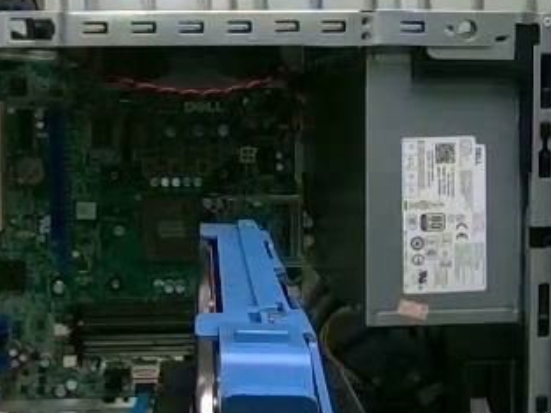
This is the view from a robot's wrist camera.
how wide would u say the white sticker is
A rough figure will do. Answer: Roughly 0.04 meters.
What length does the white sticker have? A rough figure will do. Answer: 0.08 meters end to end.
